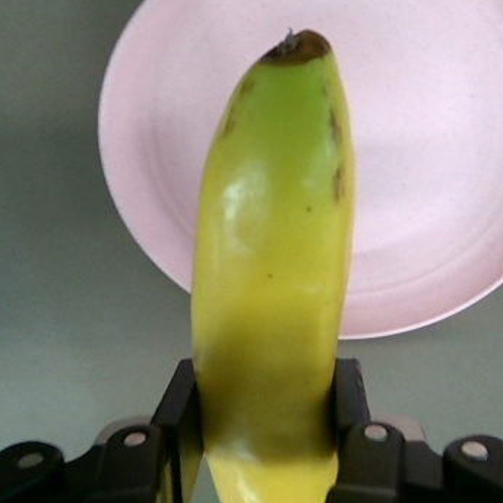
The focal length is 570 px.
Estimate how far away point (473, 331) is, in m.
0.312
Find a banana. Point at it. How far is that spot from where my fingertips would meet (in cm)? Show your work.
Where the fingertips would meet: pixel (269, 388), depth ≈ 16.4 cm
Banana: pixel (271, 259), depth ≈ 12.4 cm
Ahead = object depth − fingertip depth = 12.4 − 16.4 = -4.0 cm
Right of the fingertips ≈ 0.3 cm
Down from the fingertips ≈ -4.3 cm
Total distance = √(ahead² + right² + down²) = √((-4.0)² + 0.3² + (-4.3)²) = 5.9 cm
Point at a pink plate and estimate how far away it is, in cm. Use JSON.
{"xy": [454, 63], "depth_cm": 23.1}
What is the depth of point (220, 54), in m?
0.234
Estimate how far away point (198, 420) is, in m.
0.142
